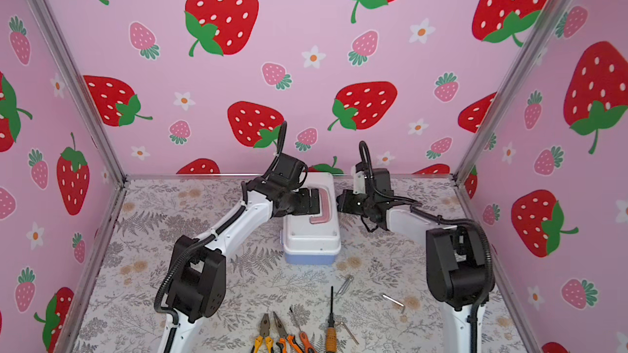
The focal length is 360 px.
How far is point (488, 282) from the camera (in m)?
0.62
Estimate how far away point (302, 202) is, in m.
0.90
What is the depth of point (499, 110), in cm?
104.3
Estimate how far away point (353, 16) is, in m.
0.88
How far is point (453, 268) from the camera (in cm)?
61.0
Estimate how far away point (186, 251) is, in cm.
60.0
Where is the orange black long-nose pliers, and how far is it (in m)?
(283, 342), 0.869 m
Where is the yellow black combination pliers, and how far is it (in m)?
(265, 322), 0.902 m
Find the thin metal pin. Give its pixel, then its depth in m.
(342, 323), 0.908 m
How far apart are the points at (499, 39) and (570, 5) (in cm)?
14.4
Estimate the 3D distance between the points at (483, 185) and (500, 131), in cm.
20.3
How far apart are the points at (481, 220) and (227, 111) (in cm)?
89.2
